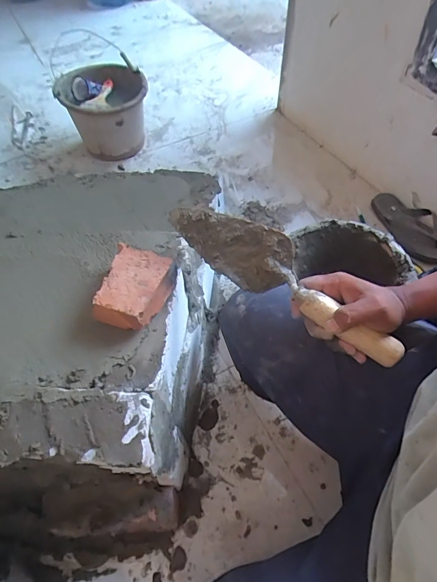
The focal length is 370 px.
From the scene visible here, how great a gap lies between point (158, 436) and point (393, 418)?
274mm

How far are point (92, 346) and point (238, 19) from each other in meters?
2.126

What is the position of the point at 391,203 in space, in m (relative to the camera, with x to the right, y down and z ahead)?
(0.473, -0.238, 1.001)

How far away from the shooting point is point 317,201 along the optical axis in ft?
3.466

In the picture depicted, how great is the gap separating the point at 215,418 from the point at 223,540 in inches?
7.73

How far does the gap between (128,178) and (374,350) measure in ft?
2.237

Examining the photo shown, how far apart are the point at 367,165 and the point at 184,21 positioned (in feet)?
4.073

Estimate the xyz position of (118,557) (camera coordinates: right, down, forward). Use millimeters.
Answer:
(-159, 423, 583)

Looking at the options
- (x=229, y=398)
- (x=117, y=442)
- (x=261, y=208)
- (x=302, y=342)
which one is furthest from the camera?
(x=261, y=208)

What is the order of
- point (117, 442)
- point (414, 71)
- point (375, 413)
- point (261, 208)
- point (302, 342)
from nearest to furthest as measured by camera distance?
point (117, 442) → point (375, 413) → point (302, 342) → point (414, 71) → point (261, 208)

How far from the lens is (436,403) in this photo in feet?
1.091

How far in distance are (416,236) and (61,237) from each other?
83.3cm

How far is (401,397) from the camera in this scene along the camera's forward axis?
416mm

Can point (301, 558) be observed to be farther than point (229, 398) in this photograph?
No

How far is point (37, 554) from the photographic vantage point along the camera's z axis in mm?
583

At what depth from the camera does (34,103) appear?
135.0 centimetres

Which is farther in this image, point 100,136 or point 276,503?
point 100,136

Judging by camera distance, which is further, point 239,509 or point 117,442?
point 239,509

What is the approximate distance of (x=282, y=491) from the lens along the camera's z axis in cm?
63.5

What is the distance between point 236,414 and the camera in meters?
0.711

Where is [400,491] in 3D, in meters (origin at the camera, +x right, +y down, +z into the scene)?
(0.163, 0.180, 0.328)

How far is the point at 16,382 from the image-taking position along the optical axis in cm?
42.3

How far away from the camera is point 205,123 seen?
50.81 inches
